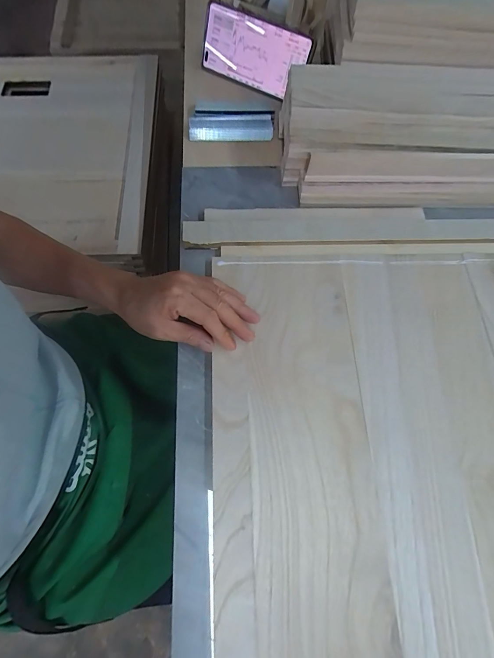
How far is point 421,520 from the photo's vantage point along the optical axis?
28.8 cm

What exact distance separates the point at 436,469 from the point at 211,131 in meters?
0.490

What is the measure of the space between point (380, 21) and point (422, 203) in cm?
20.8

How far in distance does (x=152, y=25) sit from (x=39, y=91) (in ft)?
2.234

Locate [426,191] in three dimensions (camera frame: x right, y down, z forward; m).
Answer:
(0.226, -0.173, 0.417)

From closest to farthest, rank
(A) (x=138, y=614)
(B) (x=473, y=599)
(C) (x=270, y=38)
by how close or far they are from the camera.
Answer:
1. (B) (x=473, y=599)
2. (C) (x=270, y=38)
3. (A) (x=138, y=614)

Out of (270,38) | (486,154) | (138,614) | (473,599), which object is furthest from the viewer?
(138,614)

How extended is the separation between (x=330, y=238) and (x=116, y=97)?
0.491 metres

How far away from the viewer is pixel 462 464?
12.26 inches

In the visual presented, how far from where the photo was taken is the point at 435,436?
32.0cm

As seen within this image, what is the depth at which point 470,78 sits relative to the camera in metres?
0.406

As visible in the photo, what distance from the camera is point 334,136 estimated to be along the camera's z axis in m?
0.389

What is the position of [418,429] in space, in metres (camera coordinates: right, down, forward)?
(0.170, 0.102, 0.321)

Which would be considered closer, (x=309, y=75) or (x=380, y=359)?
(x=380, y=359)

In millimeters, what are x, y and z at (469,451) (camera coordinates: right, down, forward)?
(216, 121, 315)

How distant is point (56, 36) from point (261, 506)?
1.250 meters

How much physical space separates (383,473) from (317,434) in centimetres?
7.0

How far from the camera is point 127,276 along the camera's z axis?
0.339m

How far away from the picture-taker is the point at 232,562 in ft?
0.879

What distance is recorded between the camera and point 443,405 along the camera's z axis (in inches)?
12.93

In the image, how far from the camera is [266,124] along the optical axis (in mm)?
453

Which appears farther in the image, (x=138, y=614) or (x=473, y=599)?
(x=138, y=614)
